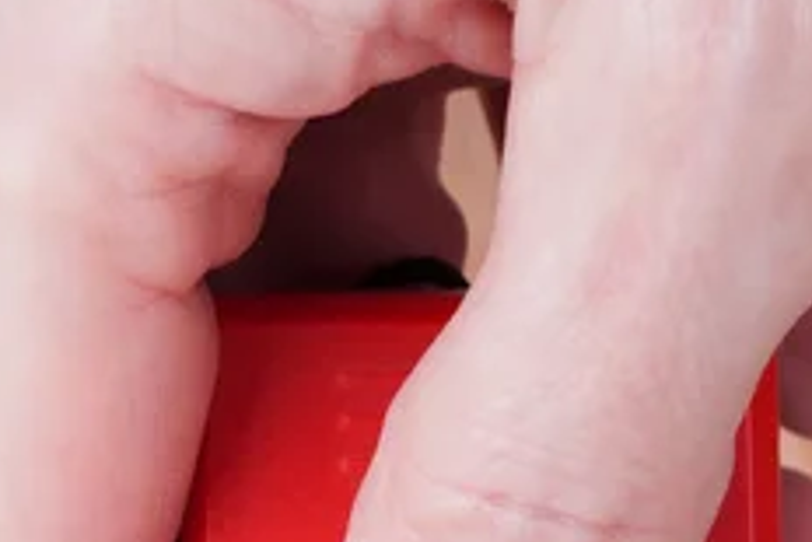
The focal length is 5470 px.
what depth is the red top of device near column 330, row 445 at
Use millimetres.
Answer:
roughly 375 mm
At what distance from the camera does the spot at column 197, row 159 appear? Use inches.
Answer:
roughly 14.3 in
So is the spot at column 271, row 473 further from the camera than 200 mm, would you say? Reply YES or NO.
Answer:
YES
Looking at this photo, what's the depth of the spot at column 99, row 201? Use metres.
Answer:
roughly 0.365 m
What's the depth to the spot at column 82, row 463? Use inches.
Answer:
roughly 14.7 in
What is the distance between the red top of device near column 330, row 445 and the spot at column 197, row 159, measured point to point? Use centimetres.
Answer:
roughly 2.4 cm
